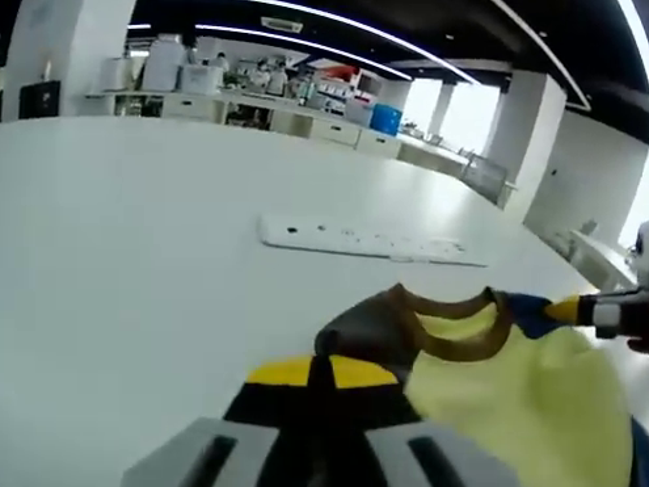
- From this vantage point, how far off is pixel (105, 307), in centimeters? Say it as you would aloud.
- Thirteen centimetres.
- From this vantage point, how far off is the table near (84, 275), in centimeters? Say it as you would aloud.
- Fourteen centimetres.
- From this vantage point, how far off is pixel (371, 63), in centimeters? Say it as you would aloud.
- Five hundred ninety-three centimetres.
- From this vantage point, how far off is the garment near (518, 385), in centimeters? Say it as you would aloud.
- Fifteen centimetres.
- From this vantage point, how far off is pixel (228, 246), in centimeters? Say it as you would aloud.
- Twenty-two centimetres.
- From this vantage point, how far off is pixel (479, 88), in centimeters? Say it as you would aloud.
- Four hundred fifty-five centimetres.
- The table near (84, 275) from the garment near (518, 385), distance, in centimeters? Say it as you would aloud.
- Thirty-two centimetres.
- does pixel (181, 256) sit further than 44 centimetres away from the lens
True or false?
- False.
